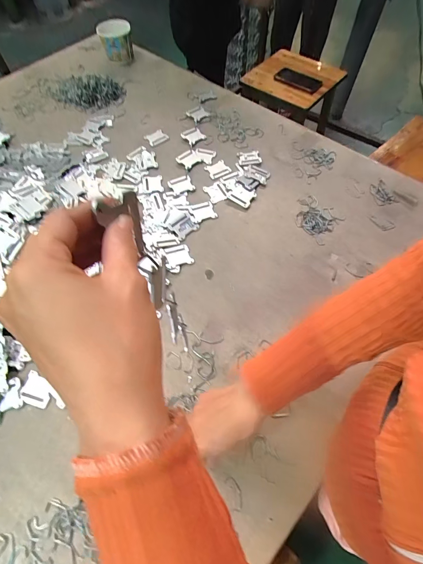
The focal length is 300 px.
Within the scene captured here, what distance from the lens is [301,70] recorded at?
1160 mm

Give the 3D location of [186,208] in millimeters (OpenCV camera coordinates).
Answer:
(-51, -151, 622)

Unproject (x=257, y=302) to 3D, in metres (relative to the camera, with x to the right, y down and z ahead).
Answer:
(0.080, 0.035, 0.523)

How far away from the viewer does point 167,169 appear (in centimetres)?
68.7

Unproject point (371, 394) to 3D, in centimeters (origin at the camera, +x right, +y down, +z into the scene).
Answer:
(18.9, 13.3, 35.6)

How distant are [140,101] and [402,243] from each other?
0.715m

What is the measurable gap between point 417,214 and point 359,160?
0.173m

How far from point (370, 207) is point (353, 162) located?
125mm

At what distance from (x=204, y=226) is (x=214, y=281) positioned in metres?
0.123

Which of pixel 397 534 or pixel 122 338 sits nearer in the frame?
pixel 122 338

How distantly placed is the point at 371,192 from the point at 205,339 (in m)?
0.480

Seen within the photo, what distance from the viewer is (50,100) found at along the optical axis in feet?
2.706

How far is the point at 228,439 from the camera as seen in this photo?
31.6 centimetres

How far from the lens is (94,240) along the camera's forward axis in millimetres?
189

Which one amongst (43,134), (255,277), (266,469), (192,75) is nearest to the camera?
(266,469)

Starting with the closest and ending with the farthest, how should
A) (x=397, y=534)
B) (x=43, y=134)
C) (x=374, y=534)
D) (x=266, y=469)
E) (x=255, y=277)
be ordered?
(x=397, y=534)
(x=374, y=534)
(x=266, y=469)
(x=255, y=277)
(x=43, y=134)

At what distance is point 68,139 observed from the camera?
0.737 meters

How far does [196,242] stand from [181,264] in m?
0.056

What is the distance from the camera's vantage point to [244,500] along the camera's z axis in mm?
384

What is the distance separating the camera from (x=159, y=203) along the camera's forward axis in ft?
2.074

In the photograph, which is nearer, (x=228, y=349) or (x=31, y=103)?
(x=228, y=349)

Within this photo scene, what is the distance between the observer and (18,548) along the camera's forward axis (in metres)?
0.372

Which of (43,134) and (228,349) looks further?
(43,134)
